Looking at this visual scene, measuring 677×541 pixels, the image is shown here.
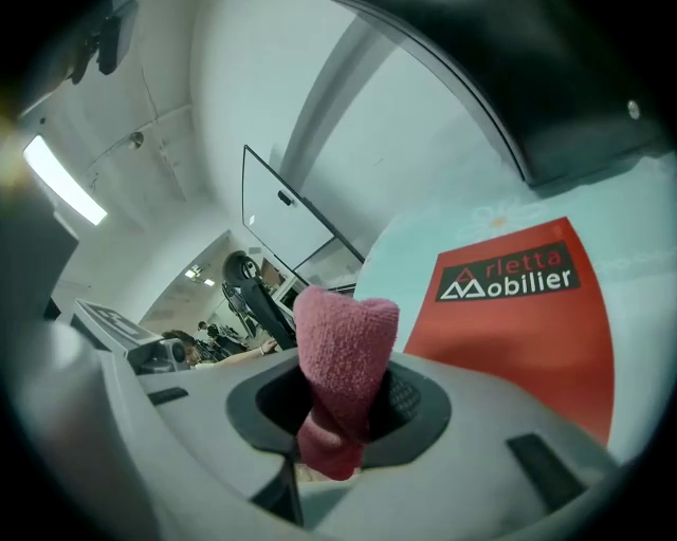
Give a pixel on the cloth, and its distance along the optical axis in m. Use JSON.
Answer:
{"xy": [344, 339], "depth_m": 0.061}

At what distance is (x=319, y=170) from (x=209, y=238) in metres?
2.395

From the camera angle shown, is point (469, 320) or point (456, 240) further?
point (456, 240)

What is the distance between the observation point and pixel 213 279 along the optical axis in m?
3.532

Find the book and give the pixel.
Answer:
[518,308]

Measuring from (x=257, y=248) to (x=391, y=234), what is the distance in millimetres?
2689

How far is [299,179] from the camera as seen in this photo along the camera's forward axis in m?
1.204

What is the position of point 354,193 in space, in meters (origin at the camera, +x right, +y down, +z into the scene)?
(0.110, -0.519, 1.052)

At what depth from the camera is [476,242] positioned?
0.670ft

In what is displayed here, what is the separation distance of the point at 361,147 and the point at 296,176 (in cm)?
64.7

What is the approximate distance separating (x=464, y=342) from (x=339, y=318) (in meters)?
0.117

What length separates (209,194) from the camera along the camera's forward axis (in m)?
2.282

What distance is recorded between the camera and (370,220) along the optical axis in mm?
1144

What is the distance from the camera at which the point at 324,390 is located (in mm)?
62

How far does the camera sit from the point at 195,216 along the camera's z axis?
2132 mm

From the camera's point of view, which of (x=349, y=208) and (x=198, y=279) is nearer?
(x=349, y=208)

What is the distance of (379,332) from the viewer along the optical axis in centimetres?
6.2

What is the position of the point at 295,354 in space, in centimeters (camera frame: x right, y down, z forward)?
(-2.4, 4.8, 8.0)

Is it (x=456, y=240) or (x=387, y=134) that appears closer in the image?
(x=456, y=240)
